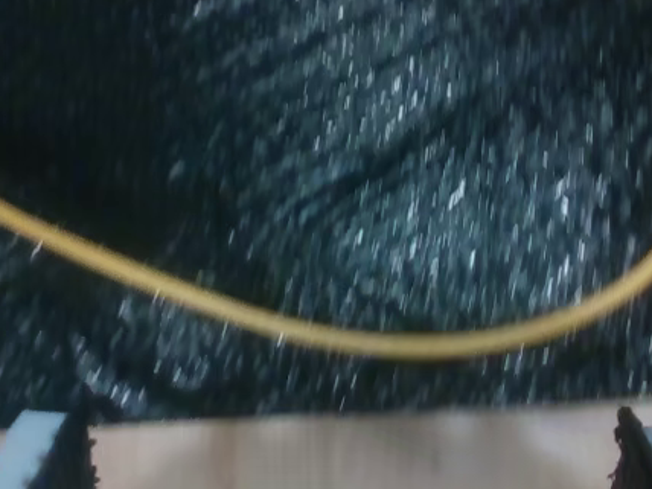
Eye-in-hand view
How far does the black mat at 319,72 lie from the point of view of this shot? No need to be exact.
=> Approximately 14 inches.
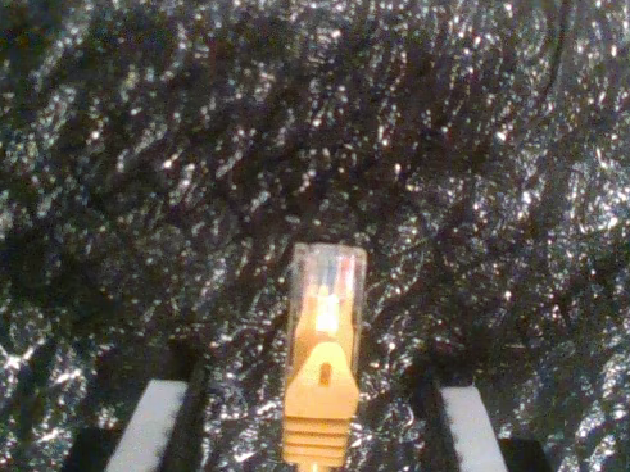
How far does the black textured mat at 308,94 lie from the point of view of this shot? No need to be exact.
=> Approximately 4 inches.
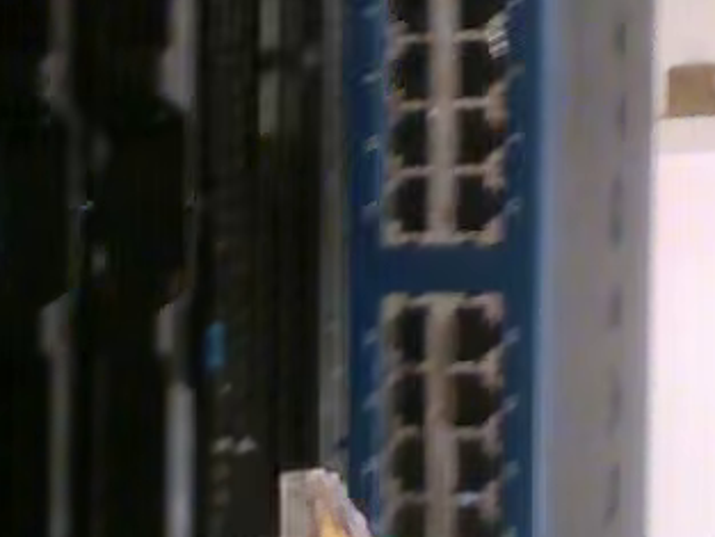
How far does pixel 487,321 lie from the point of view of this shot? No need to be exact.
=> Approximately 12 inches.
